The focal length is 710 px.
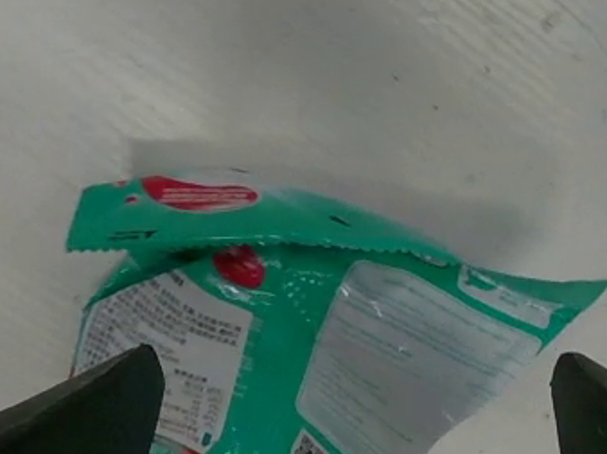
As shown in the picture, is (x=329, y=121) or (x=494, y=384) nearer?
(x=494, y=384)

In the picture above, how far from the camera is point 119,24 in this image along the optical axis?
7.79 inches

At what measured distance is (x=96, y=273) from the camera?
0.225 meters

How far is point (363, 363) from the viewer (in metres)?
0.179

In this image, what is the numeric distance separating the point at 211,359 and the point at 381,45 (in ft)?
0.324

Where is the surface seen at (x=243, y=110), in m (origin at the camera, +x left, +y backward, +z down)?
(0.016, -0.204, -0.032)

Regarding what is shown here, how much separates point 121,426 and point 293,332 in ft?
0.207

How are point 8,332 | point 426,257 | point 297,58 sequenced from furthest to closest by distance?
1. point 8,332
2. point 297,58
3. point 426,257

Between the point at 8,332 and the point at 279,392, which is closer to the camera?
the point at 279,392

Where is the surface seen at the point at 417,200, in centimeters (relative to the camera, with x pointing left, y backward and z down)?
(-3.4, -21.1, -0.8)

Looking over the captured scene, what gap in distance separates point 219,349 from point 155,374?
44 millimetres

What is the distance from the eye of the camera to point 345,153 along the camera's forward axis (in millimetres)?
207

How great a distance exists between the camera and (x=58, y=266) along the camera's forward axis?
0.736 ft

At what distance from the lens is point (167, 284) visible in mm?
197

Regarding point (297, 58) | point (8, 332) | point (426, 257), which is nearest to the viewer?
point (426, 257)

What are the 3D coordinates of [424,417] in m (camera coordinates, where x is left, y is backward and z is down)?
(-0.031, -0.177, 0.049)

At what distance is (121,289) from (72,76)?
0.198 feet

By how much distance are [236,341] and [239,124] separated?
6.1cm

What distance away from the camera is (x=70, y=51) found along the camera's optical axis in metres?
0.201

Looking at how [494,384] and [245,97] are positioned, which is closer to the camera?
[494,384]

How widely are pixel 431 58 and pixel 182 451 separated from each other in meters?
0.138

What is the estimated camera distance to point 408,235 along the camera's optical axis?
7.15 inches

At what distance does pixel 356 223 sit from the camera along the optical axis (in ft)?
0.582
